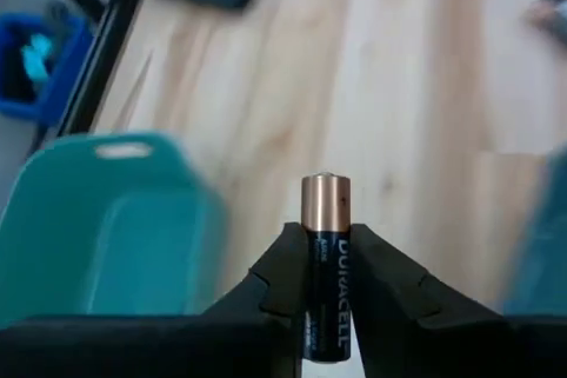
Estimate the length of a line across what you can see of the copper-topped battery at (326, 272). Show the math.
Physical size ≈ 4.9 cm
Edges: (325, 173), (327, 362)
Size in pixels = √((327 − 325)² + (362 − 173)²) = 189 px
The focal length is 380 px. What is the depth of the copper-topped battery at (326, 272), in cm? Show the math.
Depth = focal length × physical size ÷ size in pixels = 380 × 4.9 ÷ 189 = 9.9 cm
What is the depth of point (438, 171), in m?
0.262
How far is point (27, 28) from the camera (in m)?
1.803
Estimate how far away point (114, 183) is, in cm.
31.4
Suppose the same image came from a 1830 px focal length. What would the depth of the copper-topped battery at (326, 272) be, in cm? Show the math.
Depth = focal length × physical size ÷ size in pixels = 1830 × 4.9 ÷ 189 = 47.4 cm
